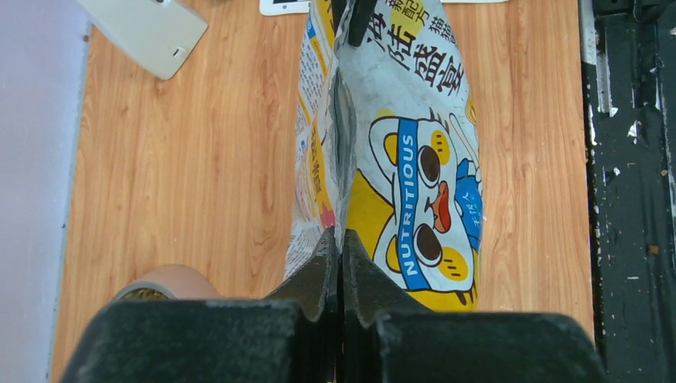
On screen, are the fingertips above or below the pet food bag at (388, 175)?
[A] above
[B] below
B
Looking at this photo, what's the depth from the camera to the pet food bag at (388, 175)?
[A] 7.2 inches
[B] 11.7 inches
A
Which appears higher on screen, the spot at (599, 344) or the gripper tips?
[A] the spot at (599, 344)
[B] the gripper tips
B
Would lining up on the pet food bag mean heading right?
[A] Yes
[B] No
A
